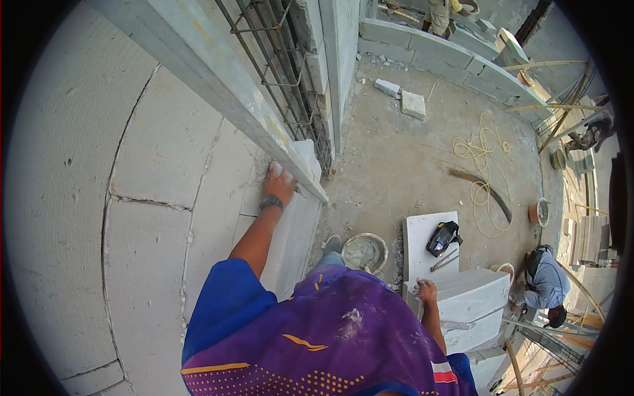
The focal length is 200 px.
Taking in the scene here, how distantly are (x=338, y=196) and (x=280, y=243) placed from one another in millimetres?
848

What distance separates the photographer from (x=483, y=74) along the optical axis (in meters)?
1.189

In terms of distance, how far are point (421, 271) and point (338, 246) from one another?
1.929 ft

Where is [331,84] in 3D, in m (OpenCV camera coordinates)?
(0.055, -0.454, 0.688)

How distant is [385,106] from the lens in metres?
1.443

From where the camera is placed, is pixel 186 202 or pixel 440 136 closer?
pixel 186 202

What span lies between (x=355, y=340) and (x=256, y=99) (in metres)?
0.320

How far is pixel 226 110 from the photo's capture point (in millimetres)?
169

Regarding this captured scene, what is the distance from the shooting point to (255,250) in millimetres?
439

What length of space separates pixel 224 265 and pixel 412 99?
1679mm

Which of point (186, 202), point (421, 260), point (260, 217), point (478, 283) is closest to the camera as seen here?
point (186, 202)

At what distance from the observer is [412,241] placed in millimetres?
1131

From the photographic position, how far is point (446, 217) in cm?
108.9

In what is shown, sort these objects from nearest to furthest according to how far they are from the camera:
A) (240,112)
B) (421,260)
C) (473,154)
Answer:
(240,112), (421,260), (473,154)

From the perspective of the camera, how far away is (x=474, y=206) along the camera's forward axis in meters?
1.276

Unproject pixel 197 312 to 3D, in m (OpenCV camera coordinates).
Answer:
(-0.173, 0.160, 0.223)

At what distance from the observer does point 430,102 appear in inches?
55.60

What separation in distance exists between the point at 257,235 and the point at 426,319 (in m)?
0.547

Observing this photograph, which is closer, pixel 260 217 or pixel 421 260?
pixel 260 217

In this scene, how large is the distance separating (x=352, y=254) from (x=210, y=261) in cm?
96.4

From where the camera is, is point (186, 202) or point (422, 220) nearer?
point (186, 202)

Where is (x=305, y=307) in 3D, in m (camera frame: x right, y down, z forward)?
(-0.019, 0.168, 0.293)

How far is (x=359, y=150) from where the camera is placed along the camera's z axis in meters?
1.461
